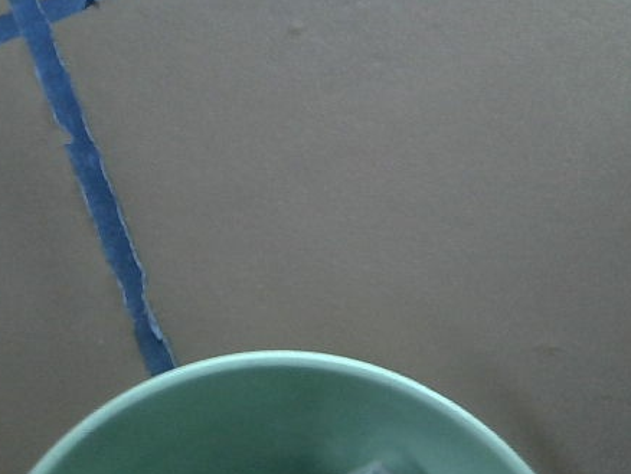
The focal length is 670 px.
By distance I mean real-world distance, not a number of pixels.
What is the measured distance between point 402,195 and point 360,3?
6.6 centimetres

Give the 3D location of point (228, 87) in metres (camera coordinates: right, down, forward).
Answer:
(-0.028, -0.049, 0.213)

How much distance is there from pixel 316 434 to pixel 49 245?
0.331 feet

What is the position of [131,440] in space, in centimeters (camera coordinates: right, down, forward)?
(-4.3, 4.7, 15.5)

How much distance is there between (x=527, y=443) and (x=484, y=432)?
5.9 centimetres

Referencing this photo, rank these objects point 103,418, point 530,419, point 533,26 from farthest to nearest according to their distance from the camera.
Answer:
1. point 533,26
2. point 530,419
3. point 103,418

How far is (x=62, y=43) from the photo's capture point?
21.6cm

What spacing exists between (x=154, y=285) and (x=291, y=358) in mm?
73

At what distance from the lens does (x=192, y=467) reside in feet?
0.581

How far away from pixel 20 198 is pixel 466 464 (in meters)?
0.152

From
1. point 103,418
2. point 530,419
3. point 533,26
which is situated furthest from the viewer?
point 533,26

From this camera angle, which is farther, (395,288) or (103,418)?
(395,288)

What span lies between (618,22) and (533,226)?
74 millimetres

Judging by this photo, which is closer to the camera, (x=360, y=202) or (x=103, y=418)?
(x=103, y=418)

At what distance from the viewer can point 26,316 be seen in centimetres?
20.1

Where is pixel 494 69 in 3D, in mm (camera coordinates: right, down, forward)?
(57, -54, 215)

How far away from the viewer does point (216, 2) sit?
218 mm

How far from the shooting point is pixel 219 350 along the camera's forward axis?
200 mm

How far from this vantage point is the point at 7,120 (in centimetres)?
21.1

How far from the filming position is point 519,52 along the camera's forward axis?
0.708 ft

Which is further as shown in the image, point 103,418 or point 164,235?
point 164,235

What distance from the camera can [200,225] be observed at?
0.206 metres

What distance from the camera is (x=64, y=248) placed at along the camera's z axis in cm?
20.5
